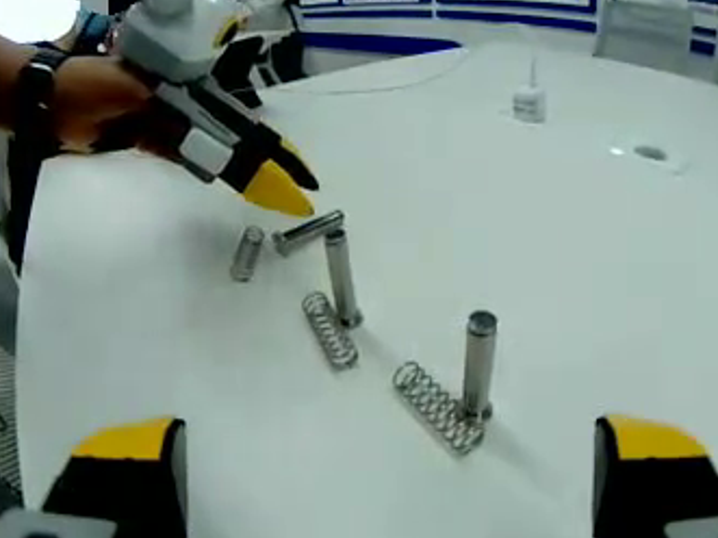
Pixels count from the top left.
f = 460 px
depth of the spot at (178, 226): 38.3 cm
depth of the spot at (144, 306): 29.0 cm
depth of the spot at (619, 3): 148.5 cm
